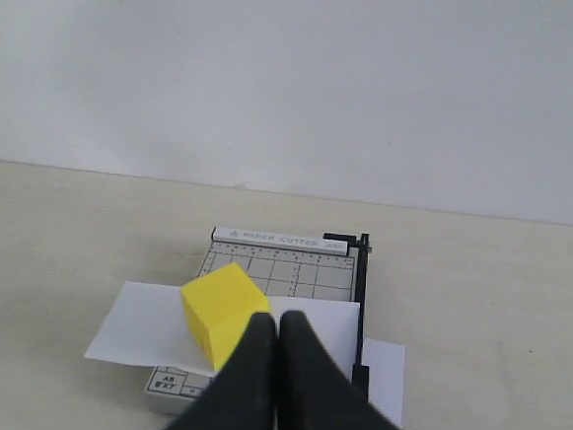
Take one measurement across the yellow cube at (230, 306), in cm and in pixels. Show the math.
Actual size ≈ 7.7 cm
Opposite edges: (192, 333), (258, 288)
Apparent size = √((258 − 192)² + (333 − 288)²) = 80 px
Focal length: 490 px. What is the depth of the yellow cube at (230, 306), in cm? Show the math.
Depth = focal length × actual size / apparent size = 490 × 7.7 / 80 = 47.2 cm
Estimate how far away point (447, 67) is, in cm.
56.3
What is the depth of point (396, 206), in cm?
69.8
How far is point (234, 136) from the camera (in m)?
0.685
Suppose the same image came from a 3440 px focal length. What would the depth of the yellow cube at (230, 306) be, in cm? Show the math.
Depth = focal length × actual size / apparent size = 3440 × 7.7 / 80 = 331.1 cm
